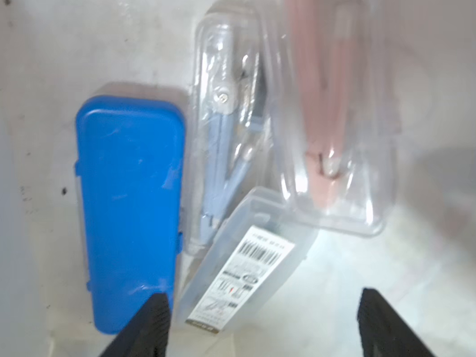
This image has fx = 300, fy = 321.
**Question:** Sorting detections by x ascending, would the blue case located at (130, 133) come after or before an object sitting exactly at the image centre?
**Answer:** Before

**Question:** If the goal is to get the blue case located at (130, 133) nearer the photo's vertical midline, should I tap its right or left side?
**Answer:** Left

